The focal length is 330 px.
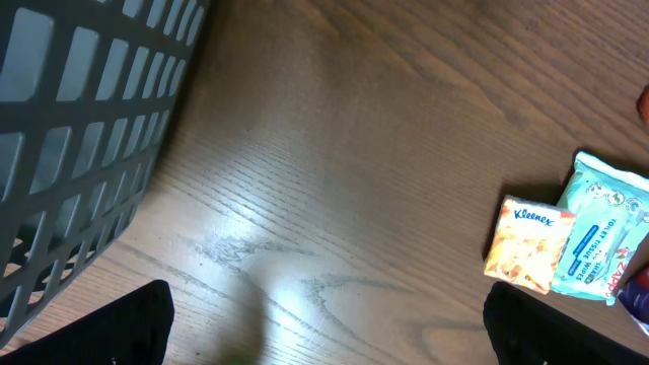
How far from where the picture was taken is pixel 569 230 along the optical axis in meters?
0.276

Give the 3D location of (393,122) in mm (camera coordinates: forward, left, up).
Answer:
(287, -58, 53)

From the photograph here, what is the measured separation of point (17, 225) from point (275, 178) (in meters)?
0.191

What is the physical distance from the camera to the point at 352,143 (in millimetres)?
290

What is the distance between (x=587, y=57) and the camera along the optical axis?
279mm

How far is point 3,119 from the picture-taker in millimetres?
91

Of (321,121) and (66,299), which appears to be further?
(66,299)

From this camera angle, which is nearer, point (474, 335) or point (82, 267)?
point (82, 267)

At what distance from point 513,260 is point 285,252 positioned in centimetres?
20.4

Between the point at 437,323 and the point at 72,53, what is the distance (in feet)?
1.158

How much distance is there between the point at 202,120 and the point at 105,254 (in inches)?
6.23

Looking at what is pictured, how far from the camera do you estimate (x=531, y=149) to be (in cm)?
29.6

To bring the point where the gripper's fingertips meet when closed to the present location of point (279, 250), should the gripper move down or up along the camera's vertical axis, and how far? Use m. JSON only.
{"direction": "down", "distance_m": 0.030}

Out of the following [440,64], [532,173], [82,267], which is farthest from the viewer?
[532,173]

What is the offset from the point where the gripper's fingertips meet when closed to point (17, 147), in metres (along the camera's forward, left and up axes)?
(0.005, 0.094, 0.045)

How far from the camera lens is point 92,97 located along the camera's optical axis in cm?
12.8

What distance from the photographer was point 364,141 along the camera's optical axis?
0.950ft

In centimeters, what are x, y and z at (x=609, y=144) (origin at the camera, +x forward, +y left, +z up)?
(29.7, -25.8, 3.5)

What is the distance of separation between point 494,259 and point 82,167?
30.5 centimetres

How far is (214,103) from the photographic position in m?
0.278

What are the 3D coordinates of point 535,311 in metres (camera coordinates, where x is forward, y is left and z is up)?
(0.074, -0.047, -0.029)

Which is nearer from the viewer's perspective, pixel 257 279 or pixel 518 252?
pixel 518 252

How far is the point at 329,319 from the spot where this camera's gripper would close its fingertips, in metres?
0.255

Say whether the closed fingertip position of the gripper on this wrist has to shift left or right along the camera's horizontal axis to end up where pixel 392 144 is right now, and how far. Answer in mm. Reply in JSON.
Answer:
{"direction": "right", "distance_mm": 59}

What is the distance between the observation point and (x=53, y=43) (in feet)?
0.318

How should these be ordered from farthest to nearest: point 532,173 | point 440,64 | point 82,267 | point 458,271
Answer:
point 458,271 > point 532,173 > point 440,64 > point 82,267

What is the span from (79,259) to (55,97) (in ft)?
0.373
